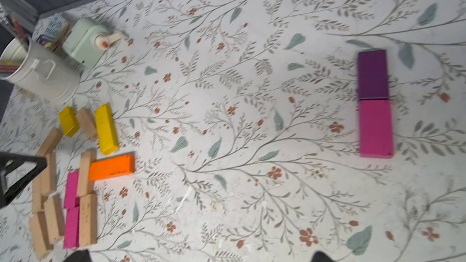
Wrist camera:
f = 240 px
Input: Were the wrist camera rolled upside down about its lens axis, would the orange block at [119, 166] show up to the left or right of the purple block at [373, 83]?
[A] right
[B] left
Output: A
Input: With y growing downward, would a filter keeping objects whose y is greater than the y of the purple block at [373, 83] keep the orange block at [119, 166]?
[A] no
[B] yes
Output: B
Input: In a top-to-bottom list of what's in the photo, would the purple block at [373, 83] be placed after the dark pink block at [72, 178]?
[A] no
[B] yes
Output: A
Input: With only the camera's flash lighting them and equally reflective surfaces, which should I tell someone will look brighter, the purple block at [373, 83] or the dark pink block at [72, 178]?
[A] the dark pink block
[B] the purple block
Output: B
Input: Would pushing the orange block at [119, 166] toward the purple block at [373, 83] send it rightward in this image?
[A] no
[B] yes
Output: B
